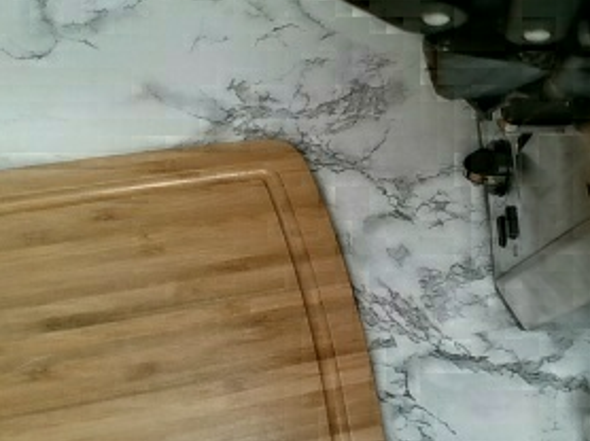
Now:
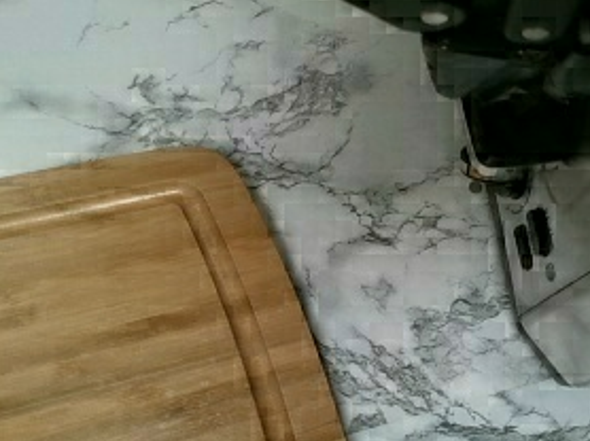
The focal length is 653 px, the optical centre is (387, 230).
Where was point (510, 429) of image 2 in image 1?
[483, 358]
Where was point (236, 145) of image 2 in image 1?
[302, 137]
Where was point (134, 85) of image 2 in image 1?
[231, 87]
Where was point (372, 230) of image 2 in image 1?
[397, 208]
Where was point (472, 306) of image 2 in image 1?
[465, 270]
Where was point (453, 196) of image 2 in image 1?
[459, 187]
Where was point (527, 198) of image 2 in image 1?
[506, 197]
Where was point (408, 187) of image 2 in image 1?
[426, 178]
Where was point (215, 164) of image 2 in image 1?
[289, 152]
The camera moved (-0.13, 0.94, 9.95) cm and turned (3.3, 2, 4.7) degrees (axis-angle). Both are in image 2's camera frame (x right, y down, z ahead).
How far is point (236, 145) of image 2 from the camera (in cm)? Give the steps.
In image 1: (302, 137)
Lens distortion: small
Corrected for the turn = (302, 137) rotated by (-3.3, -2, -4.7) degrees = (274, 183)
Disparity in x = 274 - 236 = 38 px
Pixels from centre = 274 - 387 = -113 px
Depth = (focal length * move right - pixels from centre * move ahead) / disparity = (653 * (-0.13) - (-113) * 9.95) / 38 = (-84.89 - (-1124.35)) / 38 = 1039.46 / 38 = 27.4 cm
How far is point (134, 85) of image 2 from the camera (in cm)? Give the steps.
In image 1: (231, 87)
Lens distortion: small
Corrected for the turn = (231, 87) rotated by (-3.3, -2, -4.7) degrees = (199, 139)
Disparity in x = 199 - 134 = 65 px
Pixels from centre = 199 - 387 = -188 px
Depth = (focal length * move right - pixels from centre * move ahead) / disparity = (653 * (-0.13) - (-188) * 9.95) / 65 = (-84.89 - (-1870.6)) / 65 = 1785.71 / 65 = 27.5 cm
